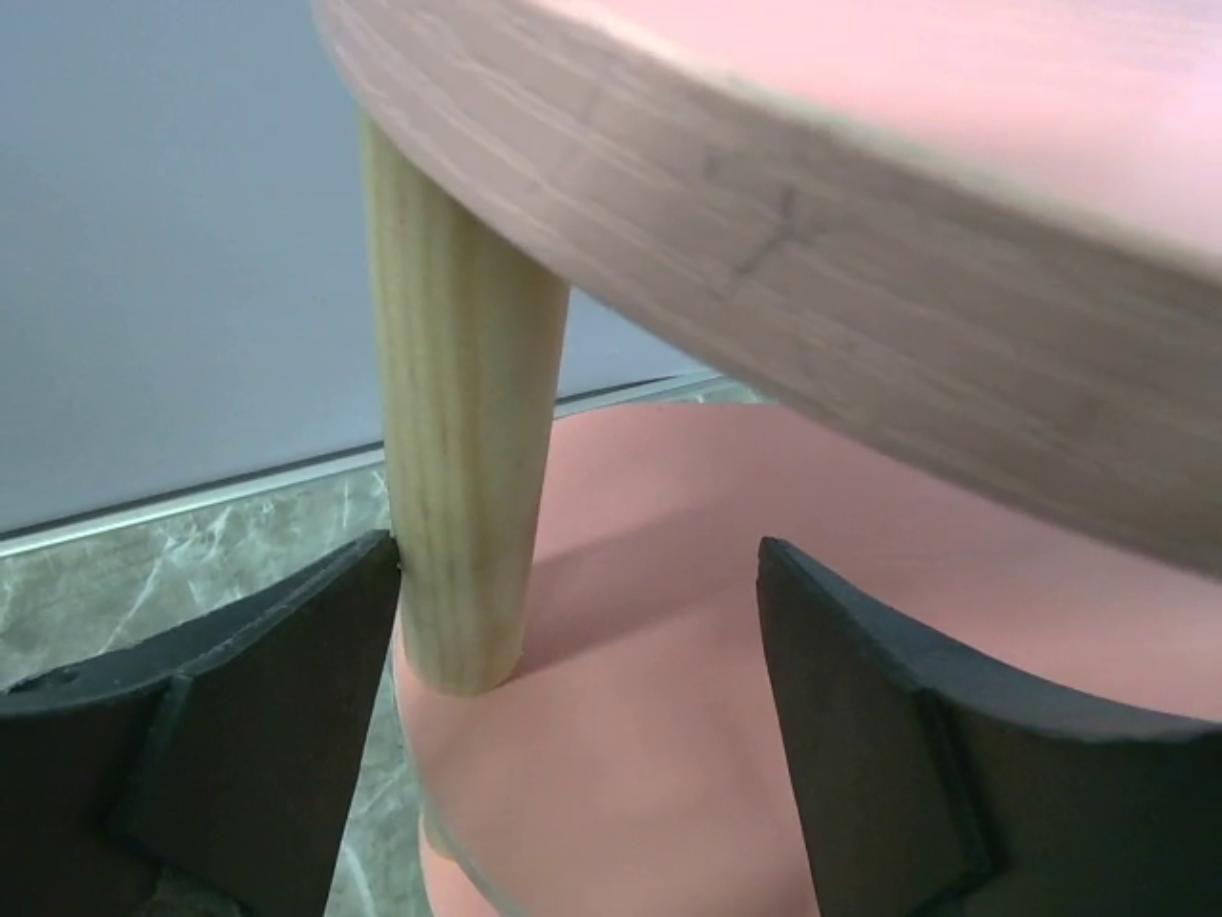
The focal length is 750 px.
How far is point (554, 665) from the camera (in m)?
0.191
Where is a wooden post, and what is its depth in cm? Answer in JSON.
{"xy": [468, 310], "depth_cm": 10.4}
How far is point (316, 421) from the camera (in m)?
0.461
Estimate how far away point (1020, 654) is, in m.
0.219
